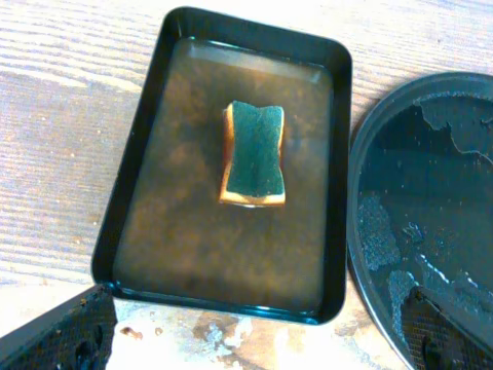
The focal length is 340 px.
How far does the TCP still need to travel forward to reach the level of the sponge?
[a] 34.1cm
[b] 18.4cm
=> [b] 18.4cm
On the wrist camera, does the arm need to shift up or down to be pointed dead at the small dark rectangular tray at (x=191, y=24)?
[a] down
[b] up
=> [b] up
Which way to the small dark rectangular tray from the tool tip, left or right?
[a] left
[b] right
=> [a] left
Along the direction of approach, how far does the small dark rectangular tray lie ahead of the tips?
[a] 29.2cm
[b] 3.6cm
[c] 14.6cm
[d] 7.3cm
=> [a] 29.2cm
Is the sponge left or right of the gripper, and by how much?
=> Left 0.5cm
